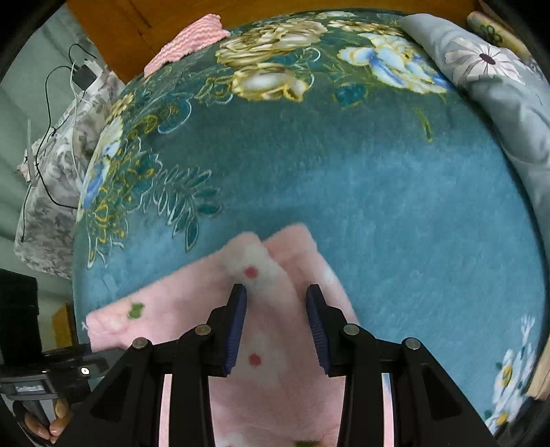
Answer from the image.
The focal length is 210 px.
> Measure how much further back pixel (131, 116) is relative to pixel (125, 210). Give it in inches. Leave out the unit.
2.9
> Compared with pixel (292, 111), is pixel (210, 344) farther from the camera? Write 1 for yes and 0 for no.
0
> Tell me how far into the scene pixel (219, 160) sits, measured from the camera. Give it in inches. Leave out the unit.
7.2
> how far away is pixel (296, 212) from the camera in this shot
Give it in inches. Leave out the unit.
5.9
